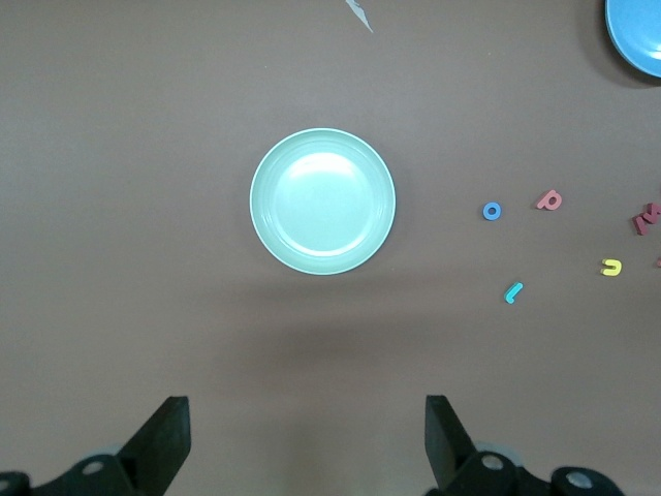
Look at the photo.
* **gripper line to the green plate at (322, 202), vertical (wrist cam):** 0.098 m up.
